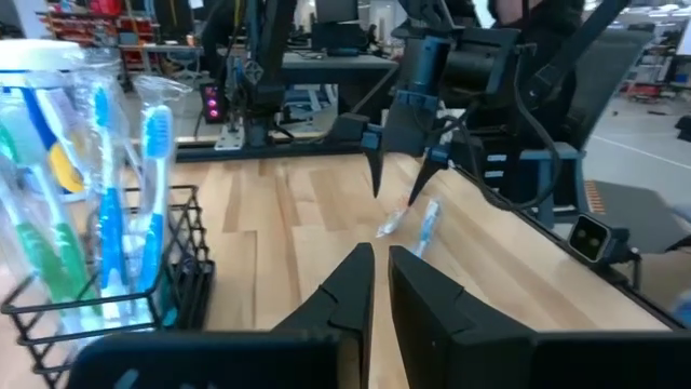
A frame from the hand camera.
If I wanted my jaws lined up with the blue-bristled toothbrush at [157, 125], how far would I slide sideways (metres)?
0.120 metres left

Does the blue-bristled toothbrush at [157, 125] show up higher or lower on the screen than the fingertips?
higher

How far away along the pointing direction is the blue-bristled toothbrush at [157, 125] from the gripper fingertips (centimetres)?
10.4 centimetres

